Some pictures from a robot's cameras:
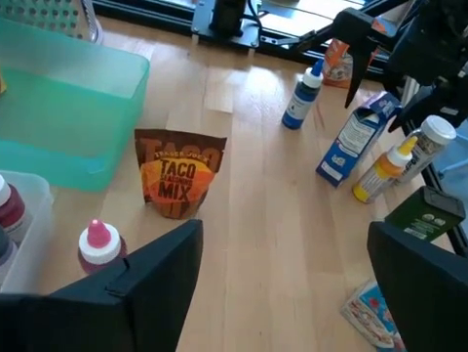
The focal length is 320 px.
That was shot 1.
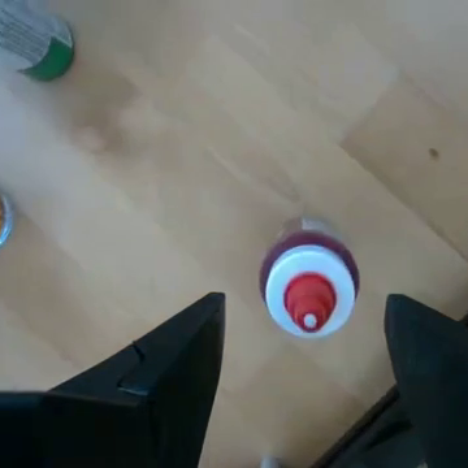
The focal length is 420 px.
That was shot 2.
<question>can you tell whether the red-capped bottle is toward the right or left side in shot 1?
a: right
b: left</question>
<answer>b: left</answer>
